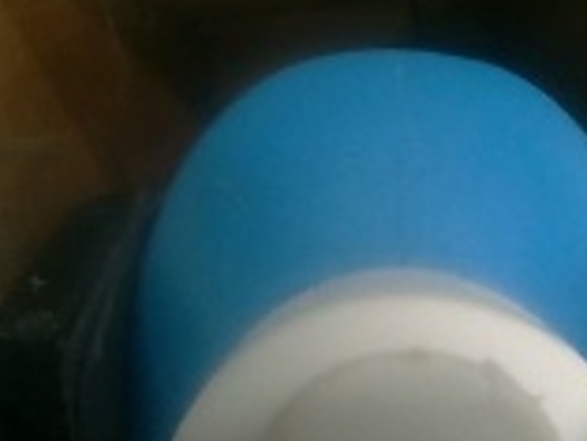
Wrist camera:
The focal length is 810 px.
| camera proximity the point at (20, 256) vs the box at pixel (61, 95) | point at (20, 256) |
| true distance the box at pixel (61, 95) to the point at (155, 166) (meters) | 0.05 |
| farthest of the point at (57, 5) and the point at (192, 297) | point at (57, 5) |
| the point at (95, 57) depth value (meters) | 0.16 |
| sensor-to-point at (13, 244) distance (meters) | 0.12 |
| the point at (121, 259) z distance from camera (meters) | 0.09 |
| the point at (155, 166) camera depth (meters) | 0.19 |
